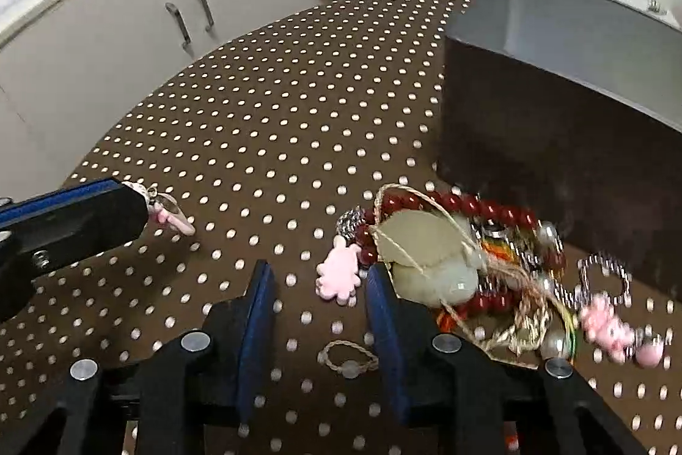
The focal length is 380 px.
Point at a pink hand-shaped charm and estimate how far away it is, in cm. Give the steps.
Position in the image: (337, 273)
Edges: (327, 300), (353, 244)
Span in pixels = √((353 - 327)² + (300 - 244)²) = 62 px
Physical span ≈ 2.2 cm
Distance from the camera = focal length × physical span / span in pixels = 380 × 2.2 / 62 = 13.5 cm
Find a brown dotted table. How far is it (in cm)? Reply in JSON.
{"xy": [258, 122], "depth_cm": 20.1}
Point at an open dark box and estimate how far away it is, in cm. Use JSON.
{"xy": [595, 171], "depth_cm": 9.7}
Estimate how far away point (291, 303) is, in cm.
13.1
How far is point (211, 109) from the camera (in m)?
0.22
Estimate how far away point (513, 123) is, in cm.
11.1
